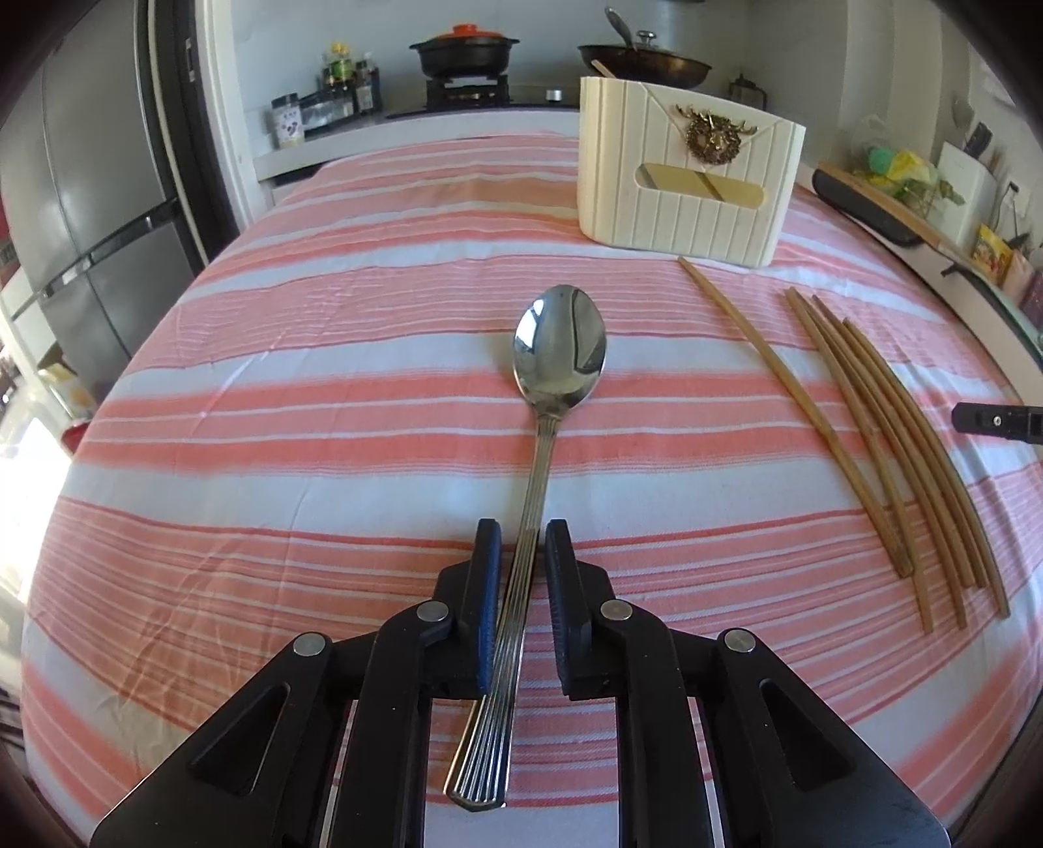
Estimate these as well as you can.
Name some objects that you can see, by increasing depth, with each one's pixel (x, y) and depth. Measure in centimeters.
1. silver metal spoon: [560, 340], 16.3 cm
2. cream tissue box: [664, 169], 21.1 cm
3. gas stove: [442, 96], 64.4 cm

